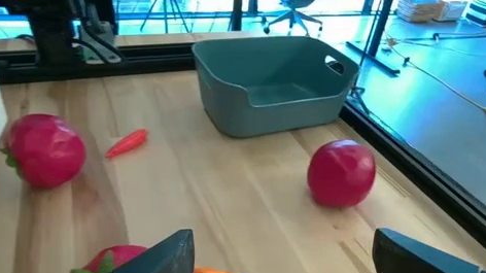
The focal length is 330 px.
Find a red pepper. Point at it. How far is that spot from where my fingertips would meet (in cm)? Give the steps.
Where the fingertips would meet: pixel (290, 243), depth ≈ 10.9 cm
Red pepper: pixel (134, 139), depth ≈ 38.4 cm
Ahead = object depth − fingertip depth = 38.4 − 10.9 = 27.5 cm
Right of the fingertips ≈ -15.4 cm
Down from the fingertips ≈ -7.3 cm
Distance = √(ahead² + right² + down²) = √(27.5² + (-15.4)² + (-7.3)²) = 32.4 cm
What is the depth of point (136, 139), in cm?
38.6
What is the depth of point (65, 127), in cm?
31.6
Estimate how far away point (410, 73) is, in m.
3.076
